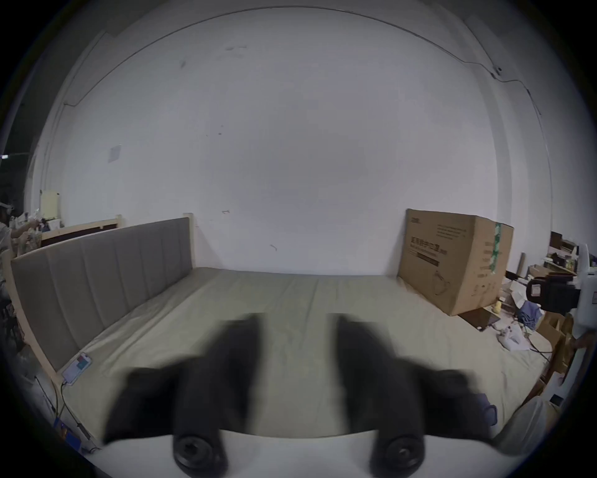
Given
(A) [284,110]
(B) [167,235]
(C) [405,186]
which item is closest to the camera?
(B) [167,235]

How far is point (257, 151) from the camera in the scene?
103.7cm

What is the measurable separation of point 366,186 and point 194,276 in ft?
4.103

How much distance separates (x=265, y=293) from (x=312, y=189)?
688 millimetres

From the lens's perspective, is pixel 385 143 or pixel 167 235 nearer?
pixel 167 235

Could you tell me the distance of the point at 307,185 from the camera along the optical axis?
1085mm

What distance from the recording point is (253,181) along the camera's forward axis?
1075 millimetres

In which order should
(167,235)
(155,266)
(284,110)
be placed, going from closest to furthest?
(155,266), (167,235), (284,110)

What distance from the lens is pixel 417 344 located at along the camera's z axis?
47.0 cm

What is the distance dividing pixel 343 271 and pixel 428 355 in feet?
2.682

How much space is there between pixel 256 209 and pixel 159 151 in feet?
3.181

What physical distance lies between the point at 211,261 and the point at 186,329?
2.354ft

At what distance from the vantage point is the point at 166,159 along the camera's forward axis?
1.009 metres

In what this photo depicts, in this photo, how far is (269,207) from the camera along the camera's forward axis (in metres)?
1.110

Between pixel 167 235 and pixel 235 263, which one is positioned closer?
pixel 167 235

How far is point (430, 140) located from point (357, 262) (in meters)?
1.154

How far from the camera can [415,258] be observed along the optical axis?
99.8 cm

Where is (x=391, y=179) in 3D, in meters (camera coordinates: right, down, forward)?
(0.647, -0.422, 1.074)

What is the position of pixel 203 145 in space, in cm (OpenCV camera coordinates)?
(-67.1, -66.0, 101.1)

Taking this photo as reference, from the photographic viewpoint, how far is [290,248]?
1.158m

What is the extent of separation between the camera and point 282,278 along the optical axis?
3.497ft

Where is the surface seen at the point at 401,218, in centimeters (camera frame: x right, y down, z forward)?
(73.8, -15.5, 112.9)
